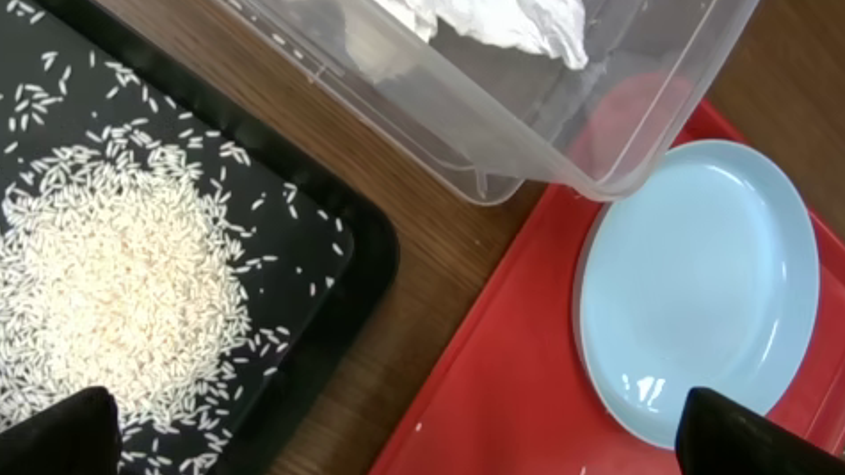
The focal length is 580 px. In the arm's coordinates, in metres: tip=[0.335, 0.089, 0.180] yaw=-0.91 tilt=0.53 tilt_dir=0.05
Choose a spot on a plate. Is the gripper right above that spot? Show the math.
Plate: pixel (696, 274)
Where the gripper would land: (272, 273)
Error right in the image ≈ 0.259 m
Error up in the image ≈ -0.009 m
Image right, in the arm's axes = (cos(yaw), sin(yaw)) = (cos(-0.91), sin(-0.91)) = (0.614, -0.790)
Image up, in the arm's axes = (-sin(yaw), cos(yaw)) = (0.790, 0.614)
Move = error right × image right + error up × image up = 0.259 × (0.614, -0.790) + (-0.009) × (0.790, 0.614) = (0.152, -0.210) m
Goal = tip + move = (0.335, 0.089) + (0.152, -0.210) = (0.487, -0.121) m
Length of the move = √(0.152² + (-0.210)²) = 0.259 m
Lined up (within 0.02 m)? 0.259 ≥ 0.02, so no
